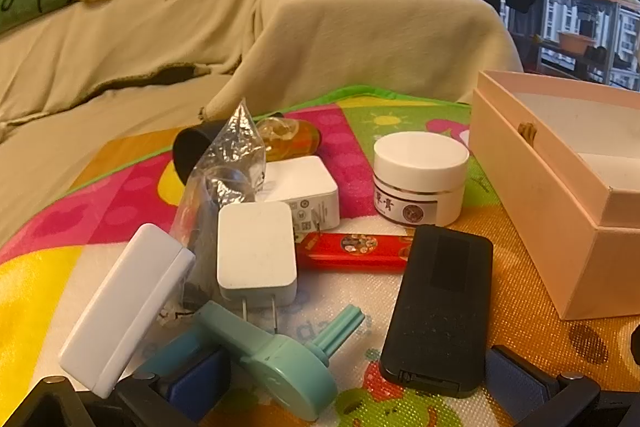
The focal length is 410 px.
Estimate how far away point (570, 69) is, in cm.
223.8
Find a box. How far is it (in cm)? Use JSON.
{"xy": [636, 209], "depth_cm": 13.4}
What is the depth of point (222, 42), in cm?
82.7
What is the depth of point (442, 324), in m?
0.156
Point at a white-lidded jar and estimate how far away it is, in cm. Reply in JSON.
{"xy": [419, 169], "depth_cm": 20.6}
